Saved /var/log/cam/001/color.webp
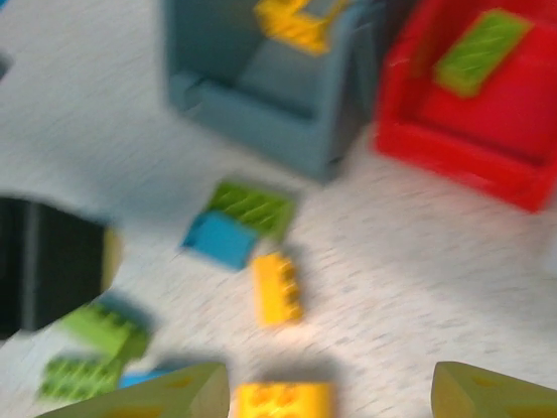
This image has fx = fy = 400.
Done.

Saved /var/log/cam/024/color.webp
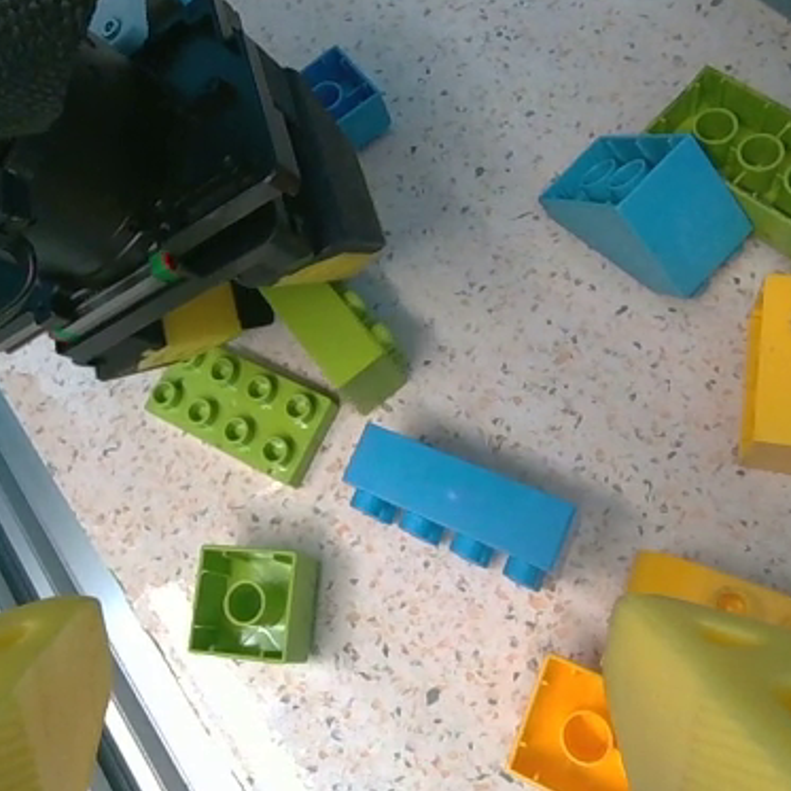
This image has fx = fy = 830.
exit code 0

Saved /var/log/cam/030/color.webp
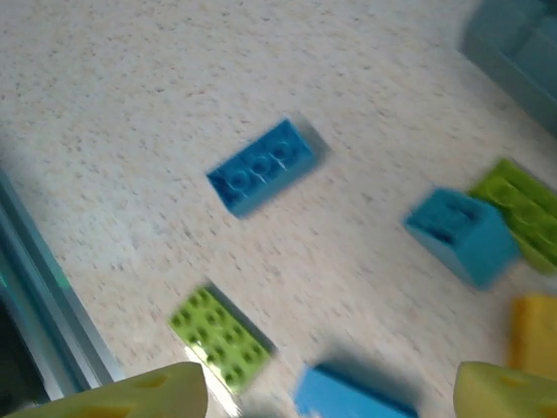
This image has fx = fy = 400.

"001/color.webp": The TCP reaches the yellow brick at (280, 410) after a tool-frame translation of 2.7 cm left, 12.4 cm down and 9.4 cm forward.
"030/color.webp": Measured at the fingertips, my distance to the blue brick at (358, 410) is 11.4 cm.
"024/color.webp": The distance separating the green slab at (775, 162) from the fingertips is 21.7 cm.
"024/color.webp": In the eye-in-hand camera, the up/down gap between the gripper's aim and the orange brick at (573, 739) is 11.4 cm down.
